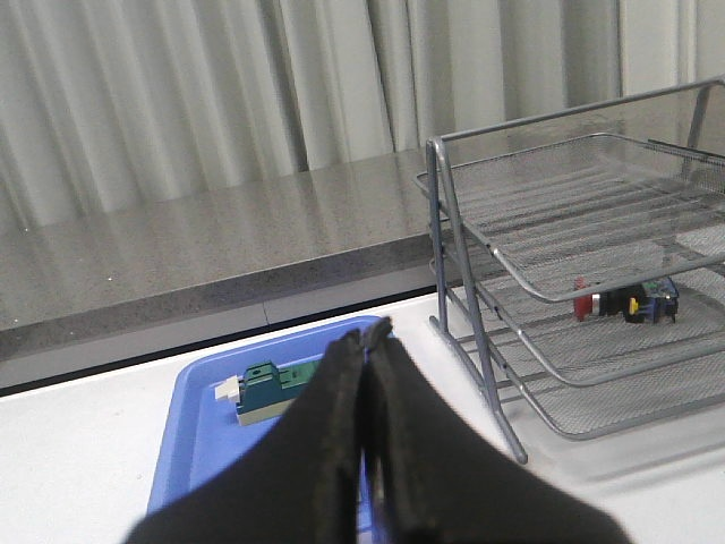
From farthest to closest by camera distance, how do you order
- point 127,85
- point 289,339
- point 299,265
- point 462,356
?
1. point 127,85
2. point 299,265
3. point 289,339
4. point 462,356

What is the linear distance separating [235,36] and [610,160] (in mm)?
862

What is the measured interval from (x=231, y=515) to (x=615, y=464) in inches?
18.97

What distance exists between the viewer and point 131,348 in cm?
76.4

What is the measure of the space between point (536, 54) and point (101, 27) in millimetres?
979

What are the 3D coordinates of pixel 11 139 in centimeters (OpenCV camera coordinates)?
(-74.5, -22.7, 118.7)

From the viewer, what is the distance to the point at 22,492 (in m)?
0.564

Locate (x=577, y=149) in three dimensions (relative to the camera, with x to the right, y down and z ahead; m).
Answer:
(0.275, -0.126, 0.718)

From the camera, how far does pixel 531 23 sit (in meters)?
1.321

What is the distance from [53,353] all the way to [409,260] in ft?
1.623

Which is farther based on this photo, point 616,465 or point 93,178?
point 93,178

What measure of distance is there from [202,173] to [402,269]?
71.4 cm

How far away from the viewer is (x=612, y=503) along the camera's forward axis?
16.86 inches

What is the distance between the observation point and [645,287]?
46.4 cm

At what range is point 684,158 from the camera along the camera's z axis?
0.572 metres

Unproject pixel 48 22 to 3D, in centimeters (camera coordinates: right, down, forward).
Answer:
(-63.5, -45.3, 112.8)

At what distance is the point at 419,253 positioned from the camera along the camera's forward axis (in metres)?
0.783

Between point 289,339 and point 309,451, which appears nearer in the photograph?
point 309,451

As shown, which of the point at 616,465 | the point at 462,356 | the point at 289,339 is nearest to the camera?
the point at 616,465

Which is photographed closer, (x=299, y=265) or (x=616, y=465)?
(x=616, y=465)

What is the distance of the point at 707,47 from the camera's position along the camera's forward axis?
52.57 inches

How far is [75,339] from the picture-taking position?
2.441ft

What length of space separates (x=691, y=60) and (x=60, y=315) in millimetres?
1415
